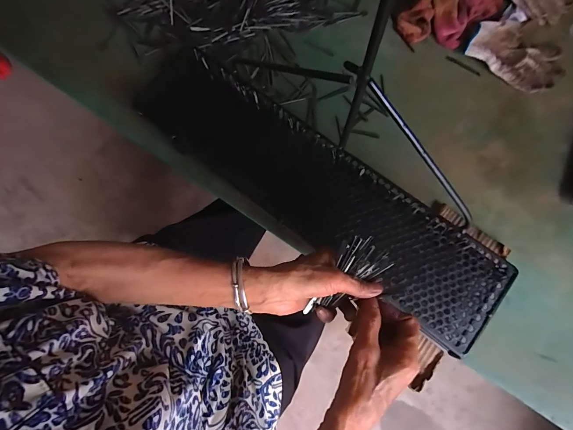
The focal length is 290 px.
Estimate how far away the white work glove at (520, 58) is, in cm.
52.3
